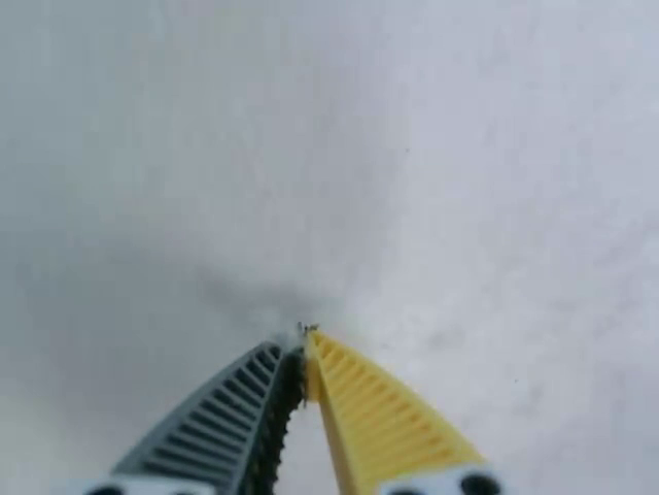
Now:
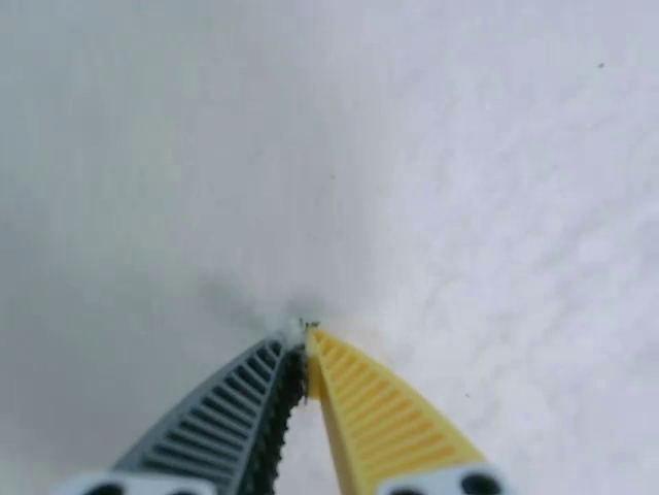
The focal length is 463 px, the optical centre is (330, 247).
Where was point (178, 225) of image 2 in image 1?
[244, 187]
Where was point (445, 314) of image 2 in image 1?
[500, 300]
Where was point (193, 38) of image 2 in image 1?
out of view
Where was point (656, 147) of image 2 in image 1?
out of view
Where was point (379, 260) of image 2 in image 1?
[442, 241]
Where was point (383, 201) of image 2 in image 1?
[453, 182]
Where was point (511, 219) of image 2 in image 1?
[578, 212]
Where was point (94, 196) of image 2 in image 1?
[160, 149]
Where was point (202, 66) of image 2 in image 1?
[284, 24]
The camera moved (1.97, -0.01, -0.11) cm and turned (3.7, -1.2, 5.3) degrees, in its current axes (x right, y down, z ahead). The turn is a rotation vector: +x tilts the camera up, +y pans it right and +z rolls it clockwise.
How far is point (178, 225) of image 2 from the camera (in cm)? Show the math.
Match in image 1: (244, 187)
Lens distortion: small
Without the rotation = (244, 187) rotated by (-3.7, 1.2, -5.3) degrees = (251, 225)
Shift in x = 251 − 178 = 73 px
Pixels from centre = 251 − 330 = -79 px
Depth = (focal length × move right − pixels from centre × move ahead) ÷ shift = (463 × 1.97 − (-79) × (-0.11)) ÷ 73 = (912.11 − 8.69) ÷ 73 = 903.42 ÷ 73 = 12.4 cm
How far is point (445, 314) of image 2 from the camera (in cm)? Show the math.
Match in image 1: (500, 300)
Lens distortion: small
Without the rotation = (500, 300) rotated by (-3.7, 1.2, -5.3) degrees = (518, 314)
Shift in x = 518 − 445 = 73 px
Pixels from centre = 518 − 330 = 188 px
Depth = (focal length × move right − pixels from centre × move ahead) ÷ shift = (463 × 1.97 − 188 × (-0.11)) ÷ 73 = (912.11 − (-20.68)) ÷ 73 = 932.79 ÷ 73 = 12.8 cm
